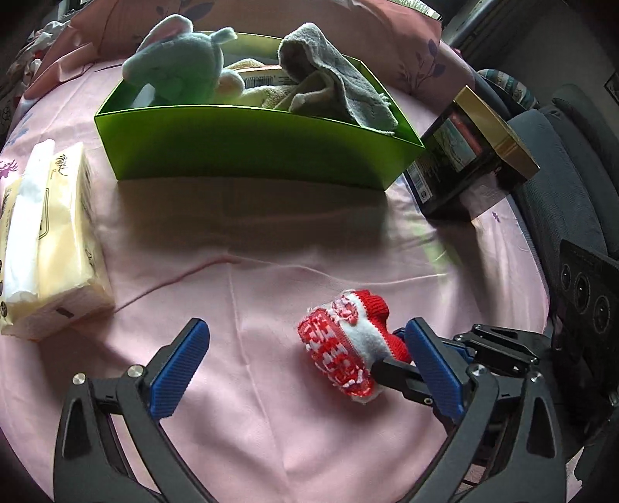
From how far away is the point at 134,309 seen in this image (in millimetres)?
120

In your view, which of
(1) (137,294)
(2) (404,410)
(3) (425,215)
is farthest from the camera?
(3) (425,215)

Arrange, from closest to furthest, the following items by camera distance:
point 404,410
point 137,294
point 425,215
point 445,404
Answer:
point 445,404, point 137,294, point 404,410, point 425,215

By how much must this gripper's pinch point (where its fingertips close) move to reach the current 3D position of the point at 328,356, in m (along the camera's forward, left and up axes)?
(-0.004, -0.010, -0.025)

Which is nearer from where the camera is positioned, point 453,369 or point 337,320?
point 453,369

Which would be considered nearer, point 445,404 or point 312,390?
point 445,404

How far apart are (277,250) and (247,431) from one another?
0.417 feet

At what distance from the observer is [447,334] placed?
7.48 inches

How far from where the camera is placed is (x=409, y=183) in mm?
274

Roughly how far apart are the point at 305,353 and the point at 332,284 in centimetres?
5.6

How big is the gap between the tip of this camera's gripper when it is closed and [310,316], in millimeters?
6

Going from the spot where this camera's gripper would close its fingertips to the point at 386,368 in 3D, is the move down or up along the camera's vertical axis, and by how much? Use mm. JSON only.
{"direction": "down", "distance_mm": 29}

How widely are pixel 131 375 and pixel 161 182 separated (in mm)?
157

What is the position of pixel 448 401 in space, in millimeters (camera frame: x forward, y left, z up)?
(61, -49, -53)

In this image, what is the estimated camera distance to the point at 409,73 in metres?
0.433

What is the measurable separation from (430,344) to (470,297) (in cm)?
19.5

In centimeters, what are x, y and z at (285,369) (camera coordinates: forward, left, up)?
(13.8, 1.6, -7.4)

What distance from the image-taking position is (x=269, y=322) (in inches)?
5.83

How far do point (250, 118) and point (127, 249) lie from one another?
0.411ft

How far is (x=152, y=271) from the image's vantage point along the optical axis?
13.4 cm

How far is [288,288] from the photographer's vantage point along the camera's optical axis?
16.3cm

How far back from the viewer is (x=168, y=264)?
141mm

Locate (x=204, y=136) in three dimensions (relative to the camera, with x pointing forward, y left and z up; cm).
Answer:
(13.9, 7.4, 8.1)

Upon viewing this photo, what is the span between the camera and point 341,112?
0.519 ft

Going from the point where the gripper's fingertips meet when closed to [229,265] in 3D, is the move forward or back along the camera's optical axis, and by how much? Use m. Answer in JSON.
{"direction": "forward", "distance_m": 0.025}

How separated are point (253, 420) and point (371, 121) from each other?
0.247m
